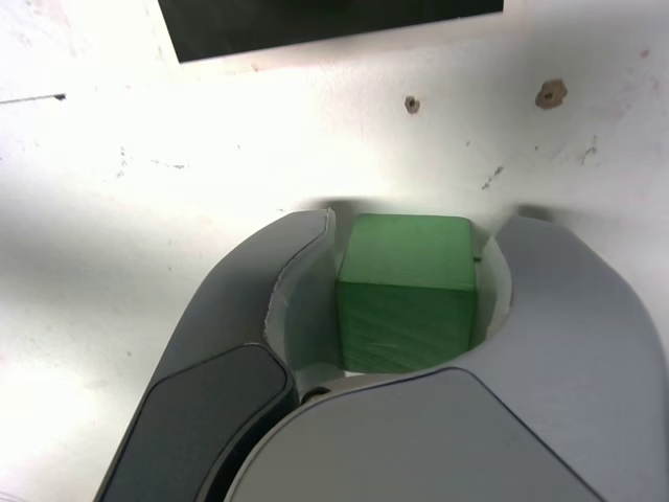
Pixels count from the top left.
> what is distance of the spot at column 105, row 130 to the camera
Use cm. Format: JSON
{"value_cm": 15.2}
> Report the depth value at the spot at column 155, row 95. Use cm. Format: JSON
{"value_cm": 14.0}
> In the actual world, the spot at column 382, row 201 is how far from the spot at column 390, row 54 in cm? Format: JSON
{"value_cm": 4.8}
> What's the distance between the spot at column 321, row 23 and the spot at column 105, row 130 in cm? Format: JSON
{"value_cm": 9.2}
> Which is closer to where the photo was taken from, the spot at column 382, row 201 or the spot at column 321, row 23? Format: JSON
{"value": "spot at column 321, row 23"}
> Is the camera more than 26 cm away from the spot at column 390, row 54? Format: JSON
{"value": false}
